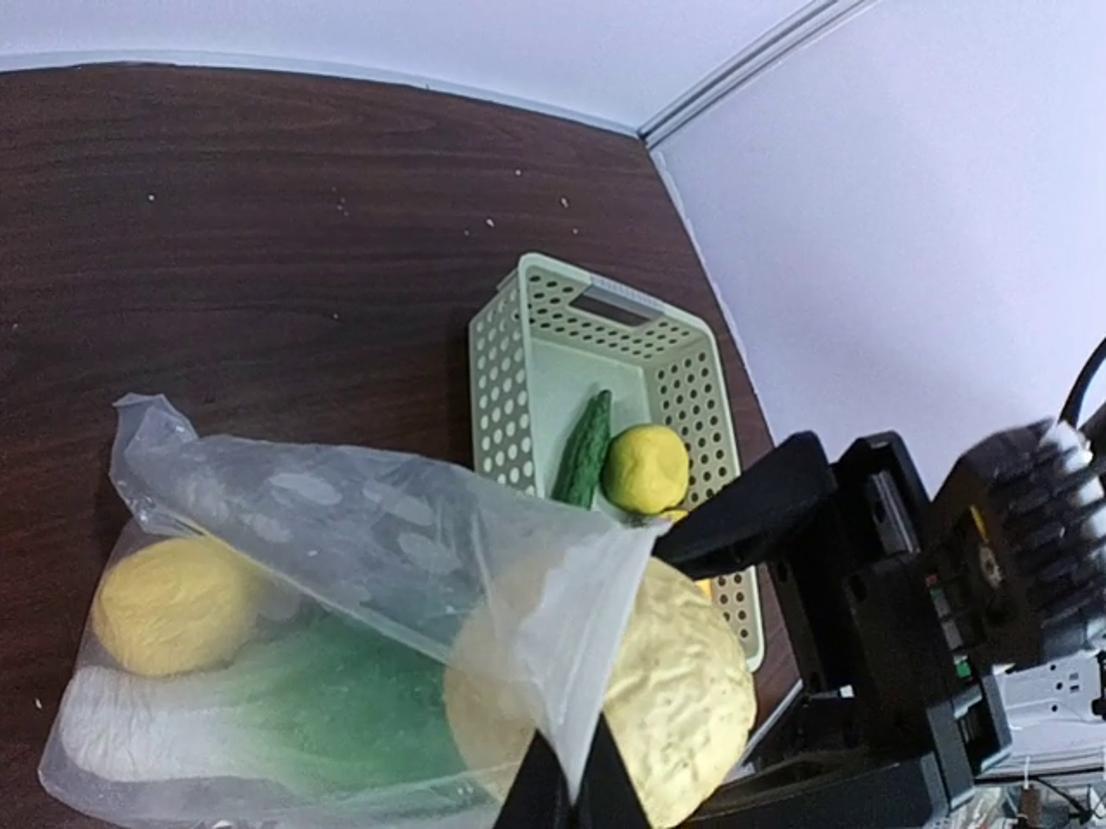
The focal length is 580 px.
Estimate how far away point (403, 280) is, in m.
0.406
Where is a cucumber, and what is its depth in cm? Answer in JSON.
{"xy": [584, 449], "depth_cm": 44.2}
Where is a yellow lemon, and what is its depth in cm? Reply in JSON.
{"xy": [647, 470], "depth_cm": 43.9}
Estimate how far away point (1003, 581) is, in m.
0.074
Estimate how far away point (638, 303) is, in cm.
44.1
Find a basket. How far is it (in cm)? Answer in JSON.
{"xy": [562, 335], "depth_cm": 47.0}
